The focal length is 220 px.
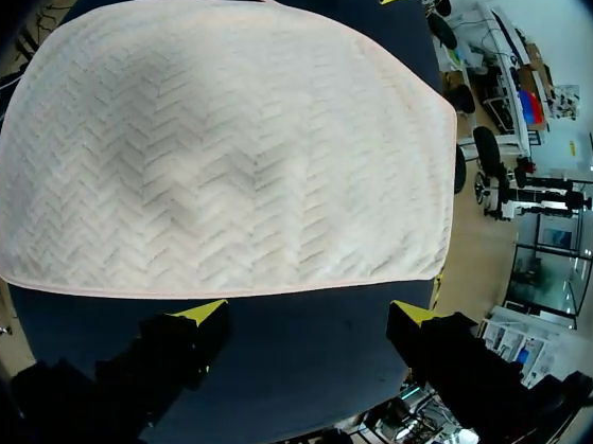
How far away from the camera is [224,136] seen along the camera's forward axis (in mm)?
187

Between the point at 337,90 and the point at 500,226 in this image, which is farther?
the point at 500,226

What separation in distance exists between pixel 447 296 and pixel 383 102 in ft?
6.667

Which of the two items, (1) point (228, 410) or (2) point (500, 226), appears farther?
(2) point (500, 226)

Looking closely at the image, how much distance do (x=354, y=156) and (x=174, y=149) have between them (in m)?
0.188

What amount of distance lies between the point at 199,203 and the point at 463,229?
2136mm

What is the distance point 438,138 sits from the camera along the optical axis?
0.967ft

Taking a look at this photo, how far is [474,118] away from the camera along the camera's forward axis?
1.285m

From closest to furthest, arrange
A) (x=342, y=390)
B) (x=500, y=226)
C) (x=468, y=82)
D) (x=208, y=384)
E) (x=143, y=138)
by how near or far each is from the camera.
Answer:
1. (x=143, y=138)
2. (x=208, y=384)
3. (x=342, y=390)
4. (x=468, y=82)
5. (x=500, y=226)

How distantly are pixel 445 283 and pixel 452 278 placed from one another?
0.137 meters

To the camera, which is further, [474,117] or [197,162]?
[474,117]

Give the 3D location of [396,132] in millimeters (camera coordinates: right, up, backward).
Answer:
(131, 121, -261)

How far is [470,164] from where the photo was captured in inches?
63.83

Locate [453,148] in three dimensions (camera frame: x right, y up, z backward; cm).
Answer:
(27.6, 13.5, -31.1)

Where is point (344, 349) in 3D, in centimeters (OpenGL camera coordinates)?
(6.3, -17.4, -26.5)

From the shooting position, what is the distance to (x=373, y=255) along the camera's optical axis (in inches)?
10.28

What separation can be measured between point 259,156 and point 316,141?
63 millimetres

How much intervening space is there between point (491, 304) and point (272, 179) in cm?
388.3

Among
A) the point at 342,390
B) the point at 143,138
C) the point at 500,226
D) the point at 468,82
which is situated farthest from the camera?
the point at 500,226

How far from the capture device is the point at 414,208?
0.283 meters

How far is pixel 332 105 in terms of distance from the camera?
0.224 meters

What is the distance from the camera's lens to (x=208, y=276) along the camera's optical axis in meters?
0.192

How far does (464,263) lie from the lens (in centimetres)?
168.4
